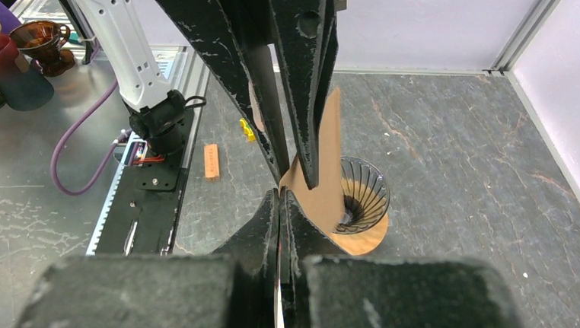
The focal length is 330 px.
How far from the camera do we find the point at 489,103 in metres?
0.725

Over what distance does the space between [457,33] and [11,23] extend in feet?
3.410

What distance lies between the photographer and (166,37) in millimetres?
790

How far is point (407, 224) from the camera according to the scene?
0.555 meters

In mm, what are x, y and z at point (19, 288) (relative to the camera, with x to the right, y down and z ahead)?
(-398, 183, 475)

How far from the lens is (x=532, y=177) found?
61.7cm

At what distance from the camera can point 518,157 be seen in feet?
2.107

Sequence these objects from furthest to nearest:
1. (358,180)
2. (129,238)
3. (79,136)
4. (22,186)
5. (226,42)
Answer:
(79,136) > (22,186) > (129,238) > (358,180) > (226,42)

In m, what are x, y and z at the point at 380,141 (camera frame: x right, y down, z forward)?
(0.179, -0.044, 0.654)

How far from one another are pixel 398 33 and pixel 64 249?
79.9 cm

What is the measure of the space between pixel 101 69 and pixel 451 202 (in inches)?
31.30

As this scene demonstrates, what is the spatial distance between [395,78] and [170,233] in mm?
584

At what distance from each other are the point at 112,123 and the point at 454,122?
0.706m

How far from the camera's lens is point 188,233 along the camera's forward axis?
0.535m

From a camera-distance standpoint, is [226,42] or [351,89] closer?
[226,42]

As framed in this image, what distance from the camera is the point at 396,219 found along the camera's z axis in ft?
1.839

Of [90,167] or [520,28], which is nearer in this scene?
[90,167]

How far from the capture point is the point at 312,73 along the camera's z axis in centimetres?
12.3

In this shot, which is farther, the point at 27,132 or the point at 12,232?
the point at 27,132

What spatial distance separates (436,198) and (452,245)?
8.7 cm

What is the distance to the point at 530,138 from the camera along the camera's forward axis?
2.198 ft

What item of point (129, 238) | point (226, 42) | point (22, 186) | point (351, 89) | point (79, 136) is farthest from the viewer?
point (351, 89)

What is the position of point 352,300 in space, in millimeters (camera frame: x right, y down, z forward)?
(6, 13, 31)
